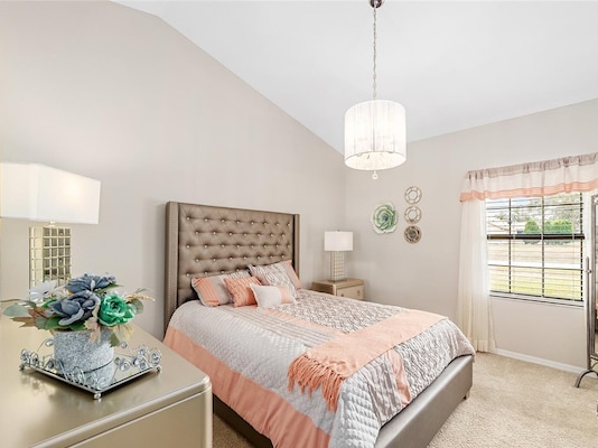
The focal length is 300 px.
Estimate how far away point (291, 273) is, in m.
3.415
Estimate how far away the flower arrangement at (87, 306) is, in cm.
76.9
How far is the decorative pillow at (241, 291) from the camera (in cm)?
271.3
